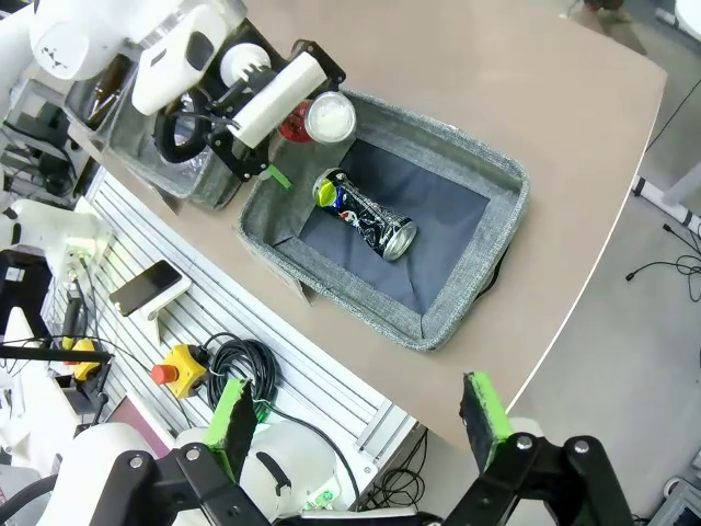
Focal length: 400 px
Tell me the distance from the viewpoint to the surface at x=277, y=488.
17.9 in
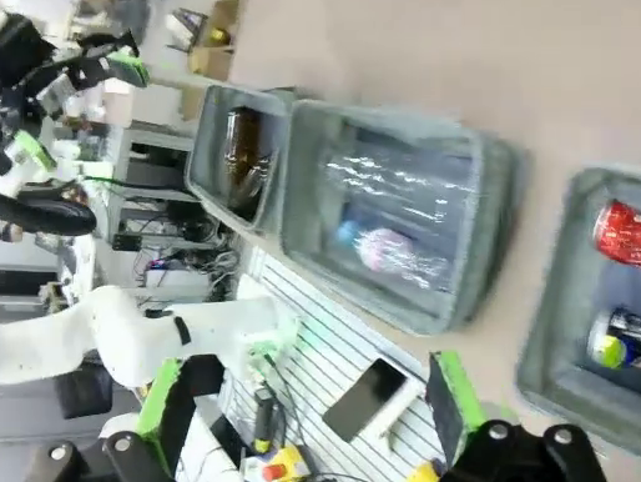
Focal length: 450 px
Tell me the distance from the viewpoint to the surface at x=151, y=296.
91.4 in
